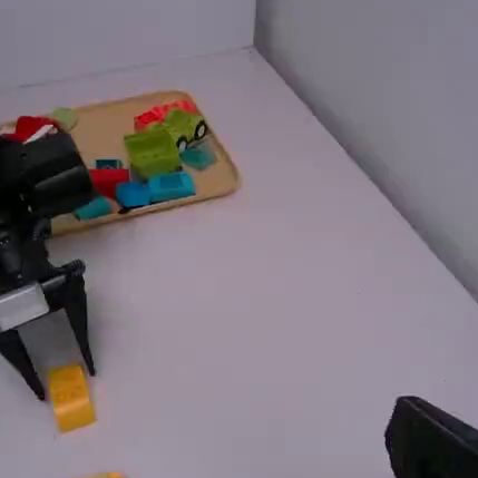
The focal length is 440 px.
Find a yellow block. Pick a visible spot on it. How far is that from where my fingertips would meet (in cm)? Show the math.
Where the fingertips would meet: at (182, 423), depth: about 9.5 cm
Yellow block: at (72, 406), depth: about 37.5 cm
Forward = object depth - fingertip depth = 37.5 - 9.5 = 28.0 cm
Right of the fingertips: about -9.2 cm
Down from the fingertips: about 8.8 cm
Straight-line distance = sqrt(forward^2 + right^2 + down^2) = sqrt(28.0^2 + (-9.2)^2 + 8.8^2) = 30.8 cm
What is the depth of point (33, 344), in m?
0.440
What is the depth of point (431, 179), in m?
0.512
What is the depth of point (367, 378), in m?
0.404
